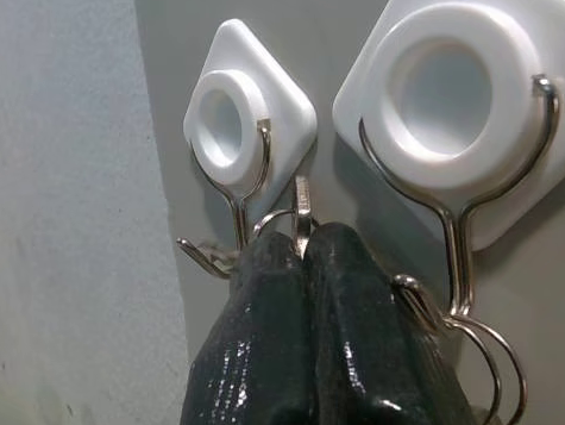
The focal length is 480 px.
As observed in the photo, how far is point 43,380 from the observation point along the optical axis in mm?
386

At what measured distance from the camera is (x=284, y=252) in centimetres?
9.5

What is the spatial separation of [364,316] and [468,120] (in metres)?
0.036

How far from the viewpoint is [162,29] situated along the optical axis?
15.9cm

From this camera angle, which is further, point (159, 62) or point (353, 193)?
point (159, 62)

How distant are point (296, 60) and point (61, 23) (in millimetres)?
163

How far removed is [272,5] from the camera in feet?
0.383

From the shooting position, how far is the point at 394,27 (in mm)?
87

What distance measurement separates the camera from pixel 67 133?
24.4 cm

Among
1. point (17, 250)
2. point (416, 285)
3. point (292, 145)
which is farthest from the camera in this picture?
point (17, 250)

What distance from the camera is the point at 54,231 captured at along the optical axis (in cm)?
29.3

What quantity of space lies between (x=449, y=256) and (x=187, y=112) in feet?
0.290

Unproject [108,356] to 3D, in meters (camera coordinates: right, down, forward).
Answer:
(-0.095, 0.079, 0.257)

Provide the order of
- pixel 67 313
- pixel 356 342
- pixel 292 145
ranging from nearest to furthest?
pixel 356 342 → pixel 292 145 → pixel 67 313

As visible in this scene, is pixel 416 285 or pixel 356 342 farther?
pixel 416 285

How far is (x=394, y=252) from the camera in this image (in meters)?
0.101

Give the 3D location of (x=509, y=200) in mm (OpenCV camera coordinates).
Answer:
(37, -2, 81)

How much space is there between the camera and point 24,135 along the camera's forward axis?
1.001ft

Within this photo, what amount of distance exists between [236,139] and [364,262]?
2.19 inches

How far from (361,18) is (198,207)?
0.084 metres

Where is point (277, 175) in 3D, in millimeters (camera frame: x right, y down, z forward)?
(-1, -9, 123)

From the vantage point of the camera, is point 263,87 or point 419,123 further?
point 263,87

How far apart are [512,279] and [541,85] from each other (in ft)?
0.107
